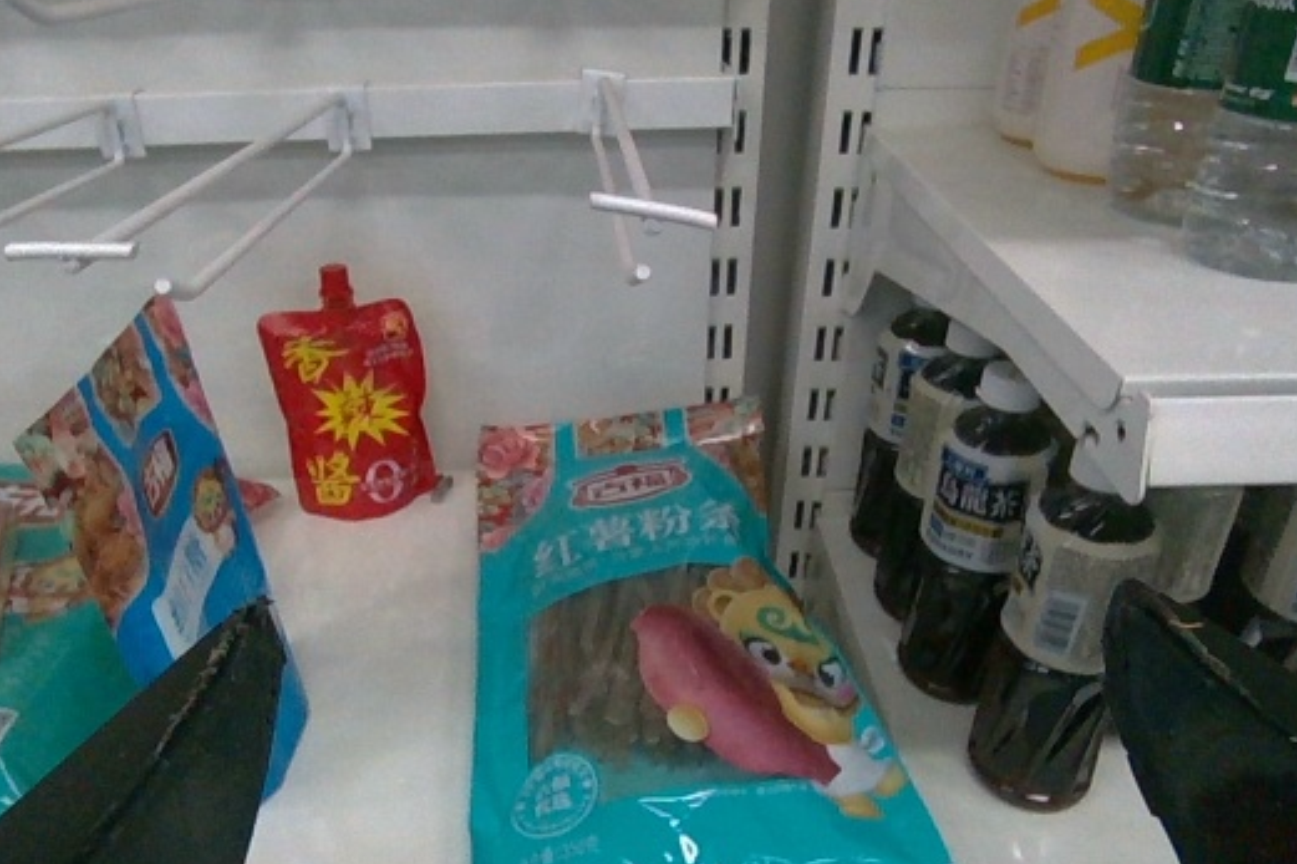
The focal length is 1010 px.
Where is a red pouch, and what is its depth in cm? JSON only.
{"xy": [357, 394], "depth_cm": 64.3}
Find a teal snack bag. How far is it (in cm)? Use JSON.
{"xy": [683, 676], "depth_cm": 47.8}
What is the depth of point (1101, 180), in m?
0.509
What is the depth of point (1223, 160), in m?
0.393
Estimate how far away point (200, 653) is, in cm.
8.8
